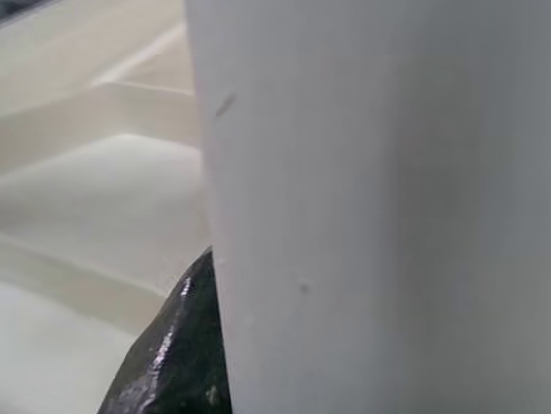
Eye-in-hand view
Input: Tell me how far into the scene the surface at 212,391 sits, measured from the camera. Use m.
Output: About 0.059 m
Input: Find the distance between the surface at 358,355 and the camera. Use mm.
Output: About 51 mm
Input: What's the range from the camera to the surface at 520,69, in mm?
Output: About 44 mm
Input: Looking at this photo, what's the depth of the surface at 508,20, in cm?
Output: About 4.2 cm
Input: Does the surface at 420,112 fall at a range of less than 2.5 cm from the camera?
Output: No
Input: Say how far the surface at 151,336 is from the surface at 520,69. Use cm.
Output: About 5.3 cm
